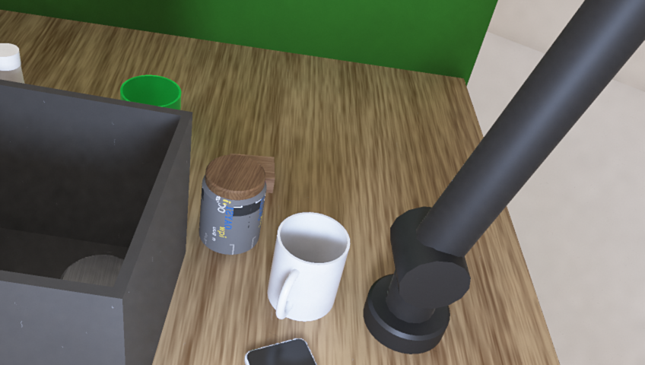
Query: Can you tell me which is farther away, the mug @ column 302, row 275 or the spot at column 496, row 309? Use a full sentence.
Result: For the mug @ column 302, row 275 versus the spot at column 496, row 309, the deeper object is the spot at column 496, row 309.
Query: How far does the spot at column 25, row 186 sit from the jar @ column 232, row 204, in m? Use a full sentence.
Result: From the jar @ column 232, row 204 to the spot at column 25, row 186 it is 0.244 metres.
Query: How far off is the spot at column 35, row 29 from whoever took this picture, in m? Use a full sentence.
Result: From the viewpoint of this photo, the spot at column 35, row 29 is 1.184 metres away.
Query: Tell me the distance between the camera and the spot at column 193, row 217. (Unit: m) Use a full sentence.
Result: The camera is separated from the spot at column 193, row 217 by 0.885 metres.
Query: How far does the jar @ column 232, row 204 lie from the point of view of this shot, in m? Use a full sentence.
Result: From the lens, the jar @ column 232, row 204 is about 0.781 metres away.
